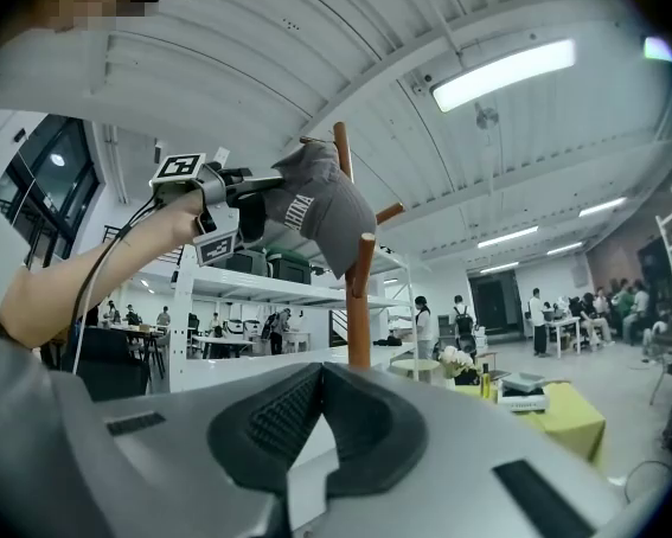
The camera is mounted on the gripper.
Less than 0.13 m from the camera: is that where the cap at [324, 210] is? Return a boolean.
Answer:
false
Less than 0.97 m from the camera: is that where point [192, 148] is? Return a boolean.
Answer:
false
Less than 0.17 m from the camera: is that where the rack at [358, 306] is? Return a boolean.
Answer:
false
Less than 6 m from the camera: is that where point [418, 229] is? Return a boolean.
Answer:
true
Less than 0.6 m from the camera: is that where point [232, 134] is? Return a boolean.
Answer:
false
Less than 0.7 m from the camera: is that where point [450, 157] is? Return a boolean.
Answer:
false
